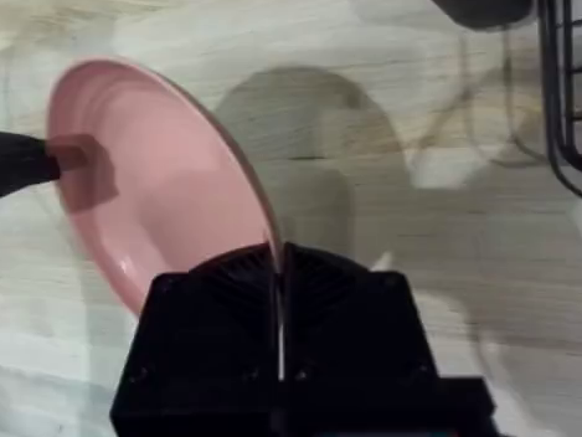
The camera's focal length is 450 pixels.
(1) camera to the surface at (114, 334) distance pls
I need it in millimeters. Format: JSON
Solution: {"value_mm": 468}
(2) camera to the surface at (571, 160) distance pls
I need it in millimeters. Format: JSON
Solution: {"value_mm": 249}
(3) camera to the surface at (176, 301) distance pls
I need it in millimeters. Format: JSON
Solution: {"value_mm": 147}
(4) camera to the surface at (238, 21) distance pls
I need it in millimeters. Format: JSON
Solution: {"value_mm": 366}
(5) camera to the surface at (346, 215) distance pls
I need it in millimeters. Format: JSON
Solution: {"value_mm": 352}
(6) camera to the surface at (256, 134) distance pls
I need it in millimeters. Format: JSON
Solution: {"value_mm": 373}
